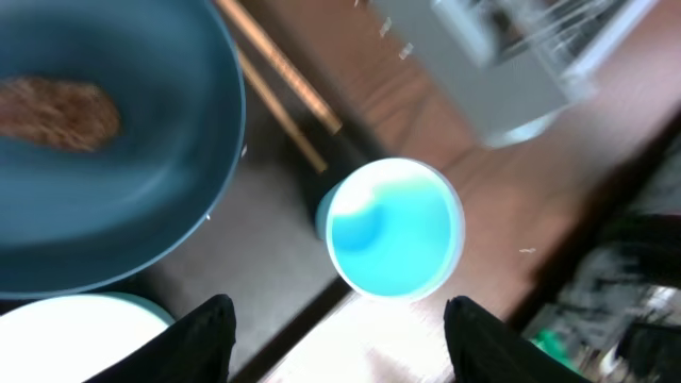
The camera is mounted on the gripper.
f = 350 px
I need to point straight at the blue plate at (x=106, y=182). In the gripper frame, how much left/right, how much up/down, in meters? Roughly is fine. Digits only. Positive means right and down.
-0.15, 0.02

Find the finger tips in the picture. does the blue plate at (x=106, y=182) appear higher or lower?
higher

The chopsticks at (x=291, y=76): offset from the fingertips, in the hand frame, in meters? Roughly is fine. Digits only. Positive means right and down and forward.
-0.04, -0.04, 0.19

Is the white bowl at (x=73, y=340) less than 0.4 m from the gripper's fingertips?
yes

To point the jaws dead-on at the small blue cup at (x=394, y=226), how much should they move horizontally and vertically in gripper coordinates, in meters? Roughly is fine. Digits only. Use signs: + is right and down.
0.04, 0.06

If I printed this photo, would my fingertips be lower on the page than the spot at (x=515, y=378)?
no

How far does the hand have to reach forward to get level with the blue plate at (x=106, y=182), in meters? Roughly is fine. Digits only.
0.13

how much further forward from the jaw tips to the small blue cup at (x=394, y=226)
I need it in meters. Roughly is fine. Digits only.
0.15

